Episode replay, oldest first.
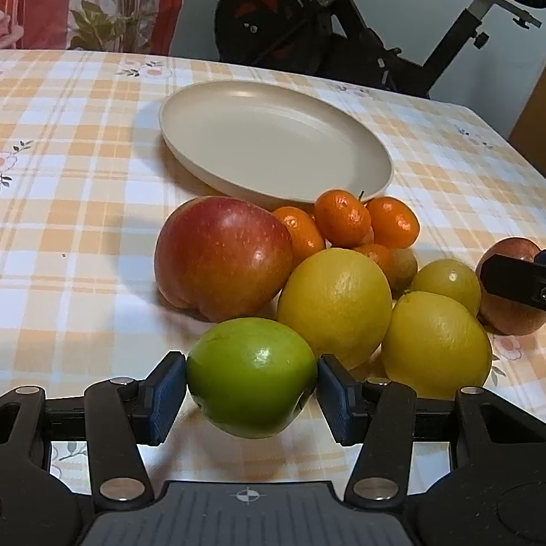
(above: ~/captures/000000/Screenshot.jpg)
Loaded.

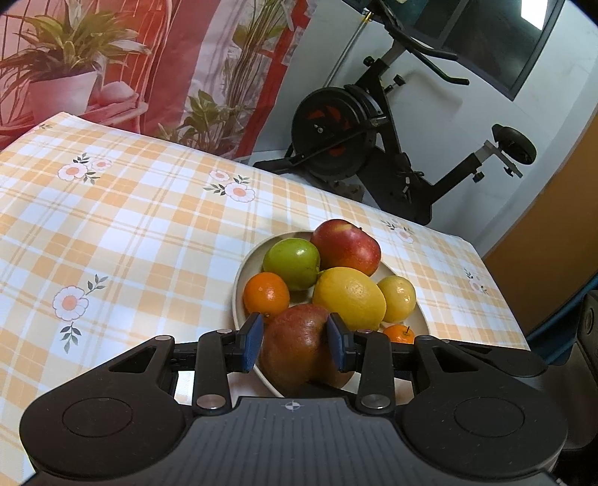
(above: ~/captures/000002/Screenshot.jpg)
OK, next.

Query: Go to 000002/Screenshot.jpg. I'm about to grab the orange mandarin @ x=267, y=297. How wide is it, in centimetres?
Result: A gripper closing on the orange mandarin @ x=267, y=297 needs an opening of about 3.5cm.
